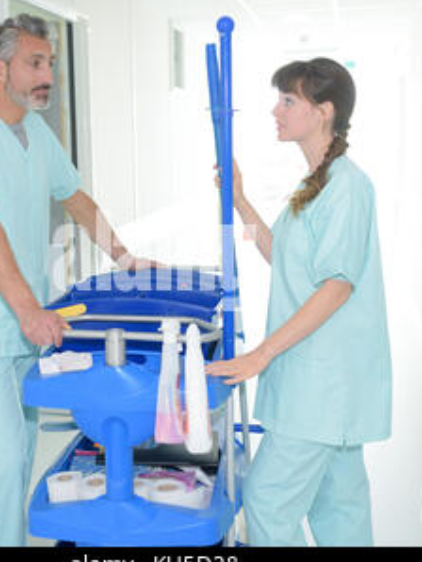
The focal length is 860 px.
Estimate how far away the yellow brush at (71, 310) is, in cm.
211.0
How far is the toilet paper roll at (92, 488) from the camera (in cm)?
207.0
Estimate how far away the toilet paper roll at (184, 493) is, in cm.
202.5
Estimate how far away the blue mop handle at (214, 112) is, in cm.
203.1
